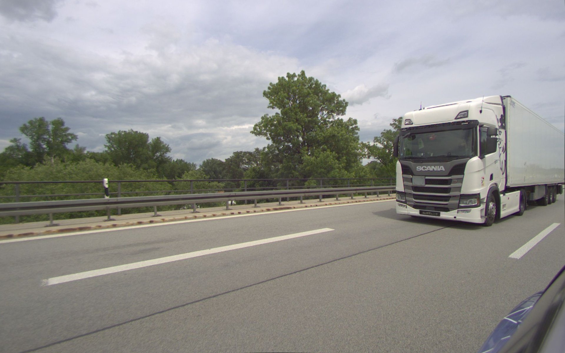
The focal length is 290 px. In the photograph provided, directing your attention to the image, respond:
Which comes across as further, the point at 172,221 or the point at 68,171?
the point at 68,171

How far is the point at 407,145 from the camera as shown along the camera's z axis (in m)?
10.8

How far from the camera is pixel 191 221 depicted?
8.59 m

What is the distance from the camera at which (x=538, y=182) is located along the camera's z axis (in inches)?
482

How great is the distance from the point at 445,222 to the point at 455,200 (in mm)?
902

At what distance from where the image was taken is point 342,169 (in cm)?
3224

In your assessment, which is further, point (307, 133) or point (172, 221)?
point (307, 133)

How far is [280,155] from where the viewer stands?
34.7m

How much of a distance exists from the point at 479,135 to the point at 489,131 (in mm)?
425

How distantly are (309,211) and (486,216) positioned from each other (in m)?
5.36

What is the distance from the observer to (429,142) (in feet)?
33.6

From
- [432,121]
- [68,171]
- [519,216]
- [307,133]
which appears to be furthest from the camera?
[307,133]

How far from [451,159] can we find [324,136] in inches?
966

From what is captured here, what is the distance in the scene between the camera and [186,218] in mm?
9100

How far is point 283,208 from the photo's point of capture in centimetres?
1166

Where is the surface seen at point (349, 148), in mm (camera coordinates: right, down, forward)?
(8016, -2730, 32960)

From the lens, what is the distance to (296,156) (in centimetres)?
3378

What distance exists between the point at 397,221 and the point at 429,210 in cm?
101

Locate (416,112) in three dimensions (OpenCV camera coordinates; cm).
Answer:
(446, -188, 949)

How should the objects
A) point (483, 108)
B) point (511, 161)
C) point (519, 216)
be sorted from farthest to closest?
point (519, 216), point (511, 161), point (483, 108)

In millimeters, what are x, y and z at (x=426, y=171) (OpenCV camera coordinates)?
(4519, -61, 8953)

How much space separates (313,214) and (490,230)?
16.4ft

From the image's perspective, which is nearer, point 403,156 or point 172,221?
point 172,221
